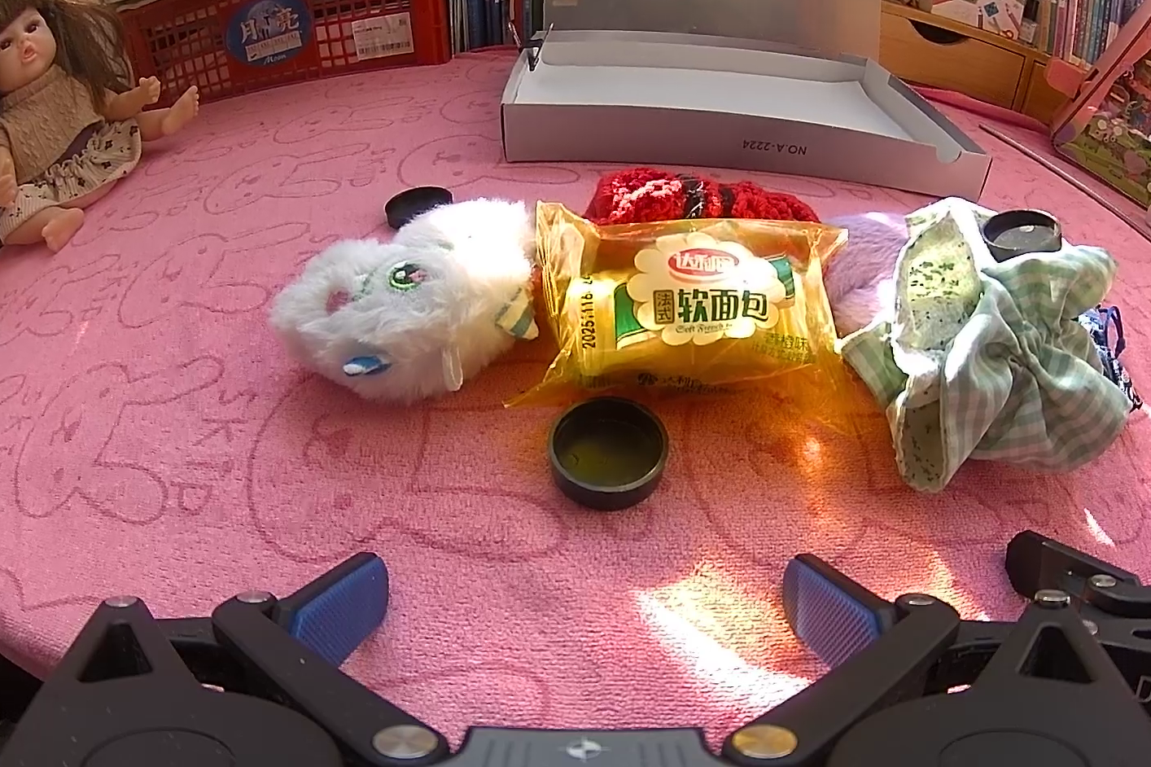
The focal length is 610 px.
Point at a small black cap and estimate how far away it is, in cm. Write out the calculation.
Position in the image: (608, 445)
Edge pixels: (549, 453), (667, 453)
Span in the image = 667 - 549 = 118 px
Physical span ≈ 3.3 cm
Depth = focal length · physical span / span in the image = 610 · 3.3 / 118 = 17.1 cm
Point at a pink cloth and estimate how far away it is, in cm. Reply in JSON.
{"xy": [146, 449], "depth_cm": 17.7}
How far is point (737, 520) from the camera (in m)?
0.164
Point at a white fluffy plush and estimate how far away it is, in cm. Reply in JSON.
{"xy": [400, 320], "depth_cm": 16.5}
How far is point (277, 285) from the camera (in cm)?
23.9
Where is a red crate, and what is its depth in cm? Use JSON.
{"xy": [336, 11], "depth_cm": 44.8}
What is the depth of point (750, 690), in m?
0.132
